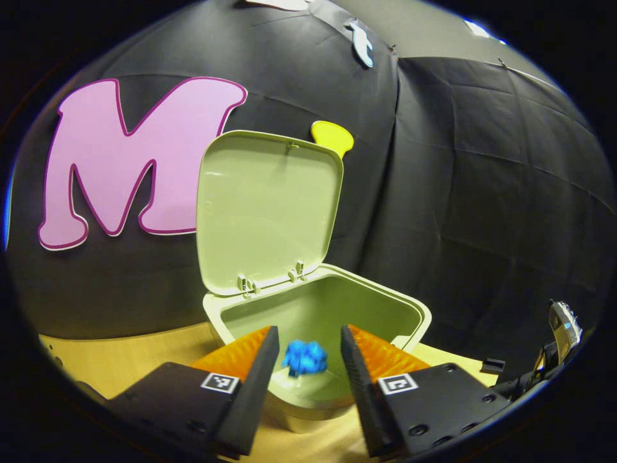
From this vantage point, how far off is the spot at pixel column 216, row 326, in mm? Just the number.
143
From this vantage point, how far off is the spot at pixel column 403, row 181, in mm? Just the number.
664
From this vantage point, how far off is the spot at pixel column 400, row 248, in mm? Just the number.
693
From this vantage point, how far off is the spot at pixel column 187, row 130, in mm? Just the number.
242
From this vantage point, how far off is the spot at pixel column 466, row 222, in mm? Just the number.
526
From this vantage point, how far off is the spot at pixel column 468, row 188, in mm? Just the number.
508
